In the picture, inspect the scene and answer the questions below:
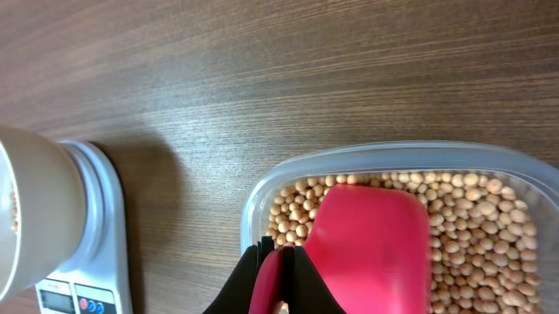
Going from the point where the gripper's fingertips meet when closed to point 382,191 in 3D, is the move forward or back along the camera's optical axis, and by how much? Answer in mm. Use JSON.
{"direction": "forward", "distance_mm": 59}

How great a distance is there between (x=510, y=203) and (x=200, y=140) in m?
0.23

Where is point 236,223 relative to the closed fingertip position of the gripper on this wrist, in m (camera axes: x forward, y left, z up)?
(0.160, 0.036, -0.026)

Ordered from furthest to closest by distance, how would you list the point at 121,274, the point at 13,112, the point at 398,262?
the point at 13,112 > the point at 121,274 > the point at 398,262

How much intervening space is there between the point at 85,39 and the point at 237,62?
21.9cm

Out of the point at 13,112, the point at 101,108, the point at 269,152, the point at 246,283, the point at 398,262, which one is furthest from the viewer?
the point at 13,112

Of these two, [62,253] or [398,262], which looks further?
[62,253]

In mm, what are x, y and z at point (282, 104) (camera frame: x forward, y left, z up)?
(236, -5, 43)

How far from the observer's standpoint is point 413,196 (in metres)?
0.15

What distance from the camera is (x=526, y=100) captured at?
6.72 inches

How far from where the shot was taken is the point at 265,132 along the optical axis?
24.2 centimetres

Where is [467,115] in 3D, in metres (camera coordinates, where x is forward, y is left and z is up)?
(0.183, -0.125, 0.027)

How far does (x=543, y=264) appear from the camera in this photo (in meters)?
0.13

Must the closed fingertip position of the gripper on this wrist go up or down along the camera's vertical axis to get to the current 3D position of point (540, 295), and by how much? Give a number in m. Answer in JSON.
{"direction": "down", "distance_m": 0.031}

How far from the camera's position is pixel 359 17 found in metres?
0.21

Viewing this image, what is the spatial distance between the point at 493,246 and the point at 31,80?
0.53 metres

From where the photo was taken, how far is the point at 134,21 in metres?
0.30

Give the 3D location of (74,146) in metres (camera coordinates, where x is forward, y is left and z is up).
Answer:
(0.306, 0.220, 0.011)

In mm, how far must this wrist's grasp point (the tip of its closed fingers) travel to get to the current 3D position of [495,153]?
103

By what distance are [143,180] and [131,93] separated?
0.10 meters

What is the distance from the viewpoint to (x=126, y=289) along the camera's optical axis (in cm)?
29.5

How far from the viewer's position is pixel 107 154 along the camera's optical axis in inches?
12.71

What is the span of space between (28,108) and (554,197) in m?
0.54

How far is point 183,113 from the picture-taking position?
0.910 ft

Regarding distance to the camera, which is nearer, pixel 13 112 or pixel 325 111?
pixel 325 111

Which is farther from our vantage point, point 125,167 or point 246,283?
point 125,167

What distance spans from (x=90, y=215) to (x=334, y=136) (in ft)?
0.80
